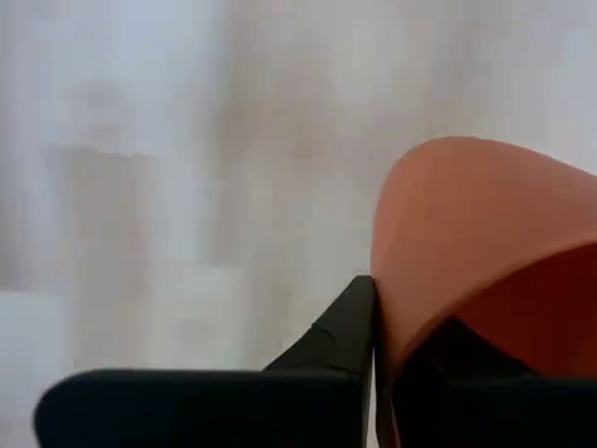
From the viewpoint of this photo, the surface at (118, 259) is 21.2 cm away.
Between the surface at (21, 81) and the surface at (35, 400), the lens is nearest to the surface at (21, 81).
The surface at (342, 334) appears at a camera distance of 7.0 cm.
As far as I can tell, the surface at (139, 288) is 21.9 cm from the camera.
The surface at (474, 29) lies at roughly 17.8 cm from the camera.
From the lens, the surface at (222, 247) is about 21.2 cm away.
The surface at (35, 400) lies at a distance from the surface at (474, 29) of about 30.6 cm.
